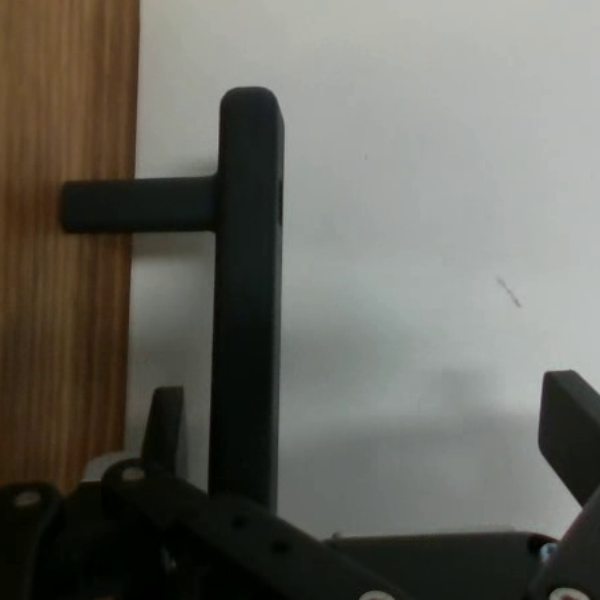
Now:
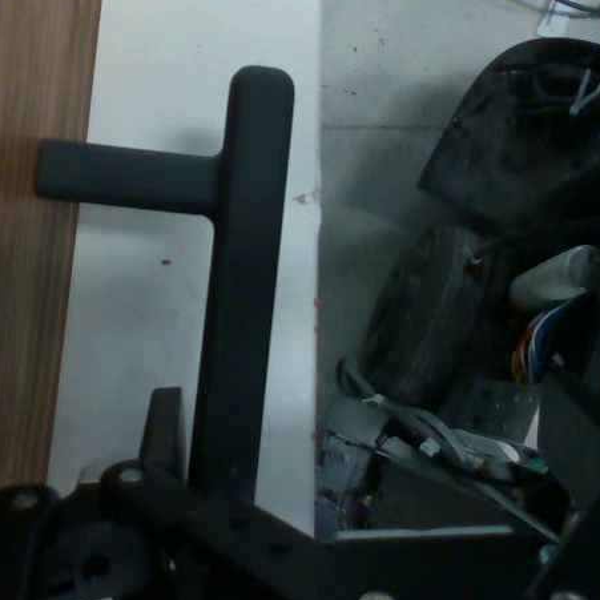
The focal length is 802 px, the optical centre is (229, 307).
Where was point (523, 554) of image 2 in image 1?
on the gripper
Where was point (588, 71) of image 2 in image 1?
out of view
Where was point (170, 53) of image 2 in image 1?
out of view
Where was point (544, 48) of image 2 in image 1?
out of view
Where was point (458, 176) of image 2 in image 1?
out of view
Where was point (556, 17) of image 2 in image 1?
out of view
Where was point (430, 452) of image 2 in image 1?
out of view
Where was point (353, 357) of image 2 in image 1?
out of view
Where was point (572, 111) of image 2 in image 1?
out of view
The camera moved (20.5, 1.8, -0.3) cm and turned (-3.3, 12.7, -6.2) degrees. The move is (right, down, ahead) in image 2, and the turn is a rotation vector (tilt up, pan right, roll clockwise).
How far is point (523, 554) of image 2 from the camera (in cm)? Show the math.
Same point in image 1: it moves with the camera, so can't triangulate
Depth ≈ 11.1 cm
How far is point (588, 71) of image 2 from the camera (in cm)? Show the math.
Same point in image 1: out of view, so can't triangulate
Depth ≈ 62.2 cm
